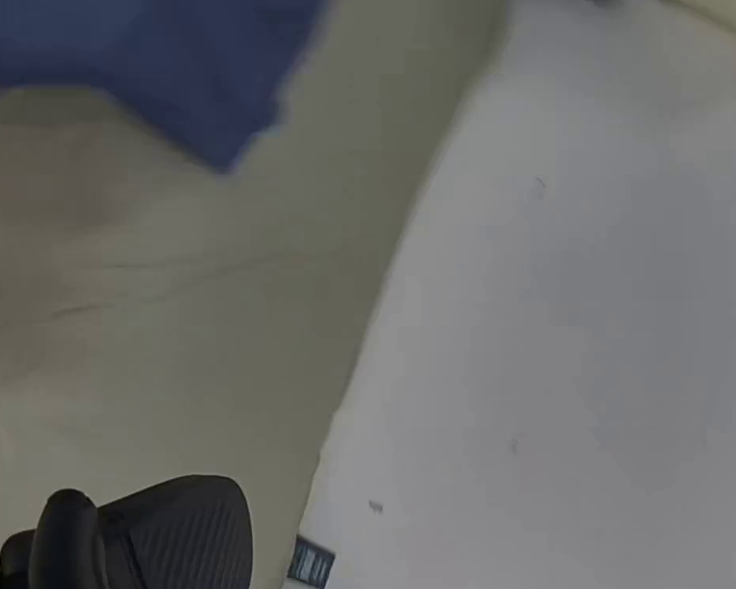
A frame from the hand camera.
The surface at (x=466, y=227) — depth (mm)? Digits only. 1119
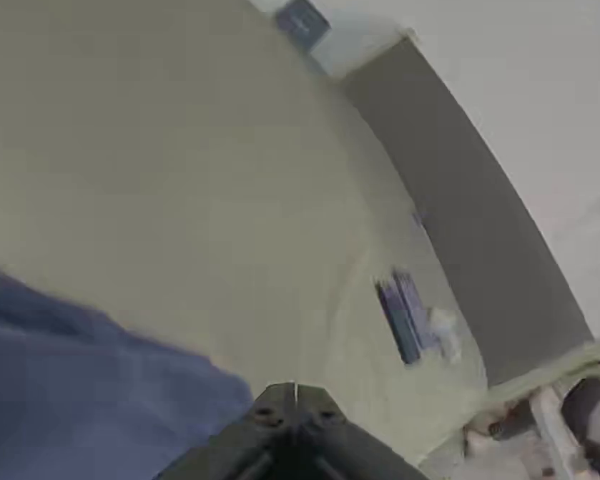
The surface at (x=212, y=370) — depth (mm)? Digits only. 305
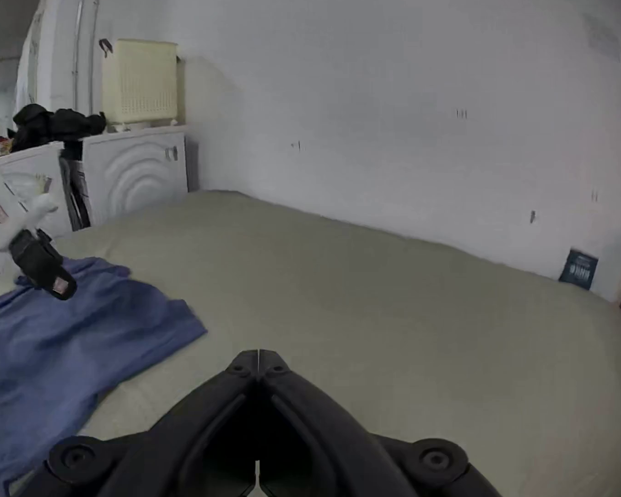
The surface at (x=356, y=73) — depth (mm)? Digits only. 818
